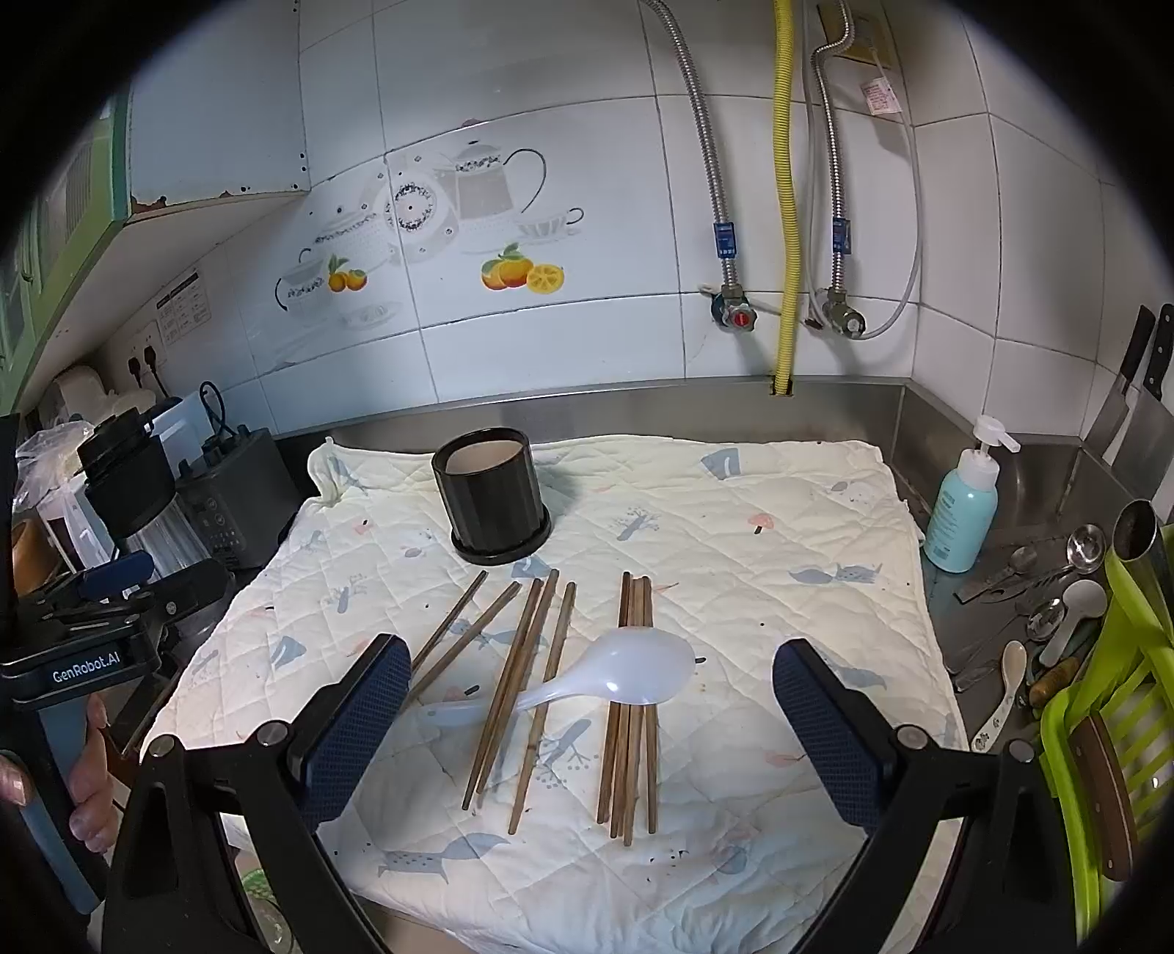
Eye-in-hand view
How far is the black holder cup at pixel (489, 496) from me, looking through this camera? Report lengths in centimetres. Approximately 42.7 centimetres.
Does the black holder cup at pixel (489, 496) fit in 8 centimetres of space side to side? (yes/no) No
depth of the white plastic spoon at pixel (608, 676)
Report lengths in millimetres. About 332 millimetres from the camera.
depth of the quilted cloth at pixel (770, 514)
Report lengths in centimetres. 46.5 centimetres from the camera.
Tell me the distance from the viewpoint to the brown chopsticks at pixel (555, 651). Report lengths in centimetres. Roughly 36.2 centimetres from the viewpoint.
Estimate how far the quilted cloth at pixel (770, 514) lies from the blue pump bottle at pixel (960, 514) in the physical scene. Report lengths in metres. Looks like 0.214 metres.
